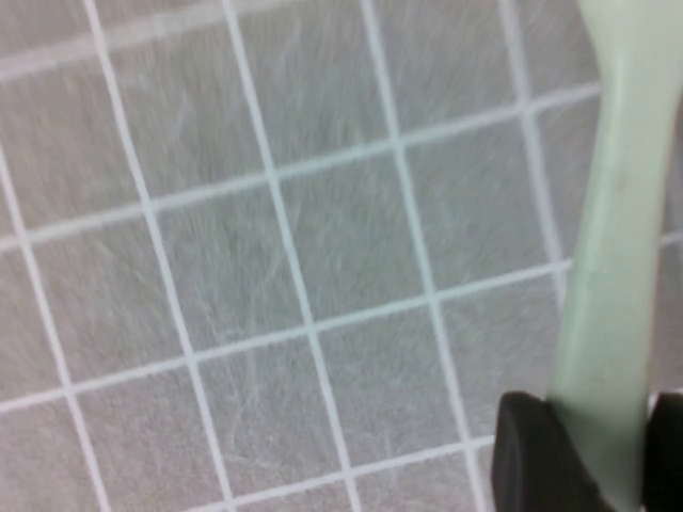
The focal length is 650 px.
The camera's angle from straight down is 5°.
